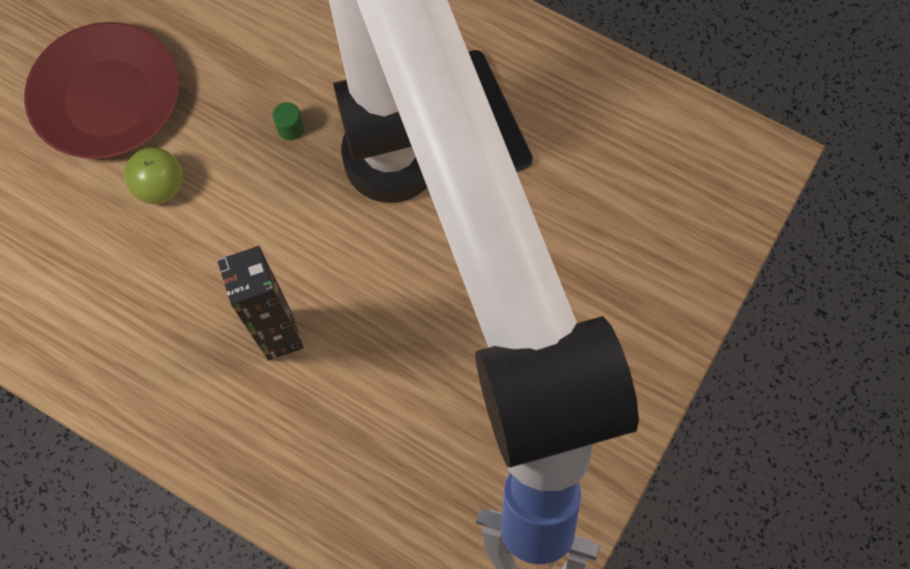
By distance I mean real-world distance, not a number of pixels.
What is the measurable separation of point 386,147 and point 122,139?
319 millimetres

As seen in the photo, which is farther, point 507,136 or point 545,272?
point 507,136

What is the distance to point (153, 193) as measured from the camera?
3.586 ft

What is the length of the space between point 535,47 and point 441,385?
406 millimetres

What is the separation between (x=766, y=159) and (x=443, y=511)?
515 mm

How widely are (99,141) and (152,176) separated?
108 millimetres

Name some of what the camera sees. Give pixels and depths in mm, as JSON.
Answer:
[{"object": "plate", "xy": [101, 89], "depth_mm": 1173}]

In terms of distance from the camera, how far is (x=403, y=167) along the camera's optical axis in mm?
1106

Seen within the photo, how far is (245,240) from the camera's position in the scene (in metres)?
1.120

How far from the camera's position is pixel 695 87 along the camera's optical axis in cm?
117.9

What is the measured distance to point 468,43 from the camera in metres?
1.196

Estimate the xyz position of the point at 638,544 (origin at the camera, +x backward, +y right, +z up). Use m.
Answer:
(-1.615, 0.281, -0.398)

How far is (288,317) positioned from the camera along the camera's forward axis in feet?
3.217

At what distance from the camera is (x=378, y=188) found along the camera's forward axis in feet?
3.618

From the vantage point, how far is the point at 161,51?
116.9 cm

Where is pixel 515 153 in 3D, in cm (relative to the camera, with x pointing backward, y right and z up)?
(-114.3, 6.6, 14.2)

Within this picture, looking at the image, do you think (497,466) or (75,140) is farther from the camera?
(75,140)

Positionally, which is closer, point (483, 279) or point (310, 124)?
point (483, 279)
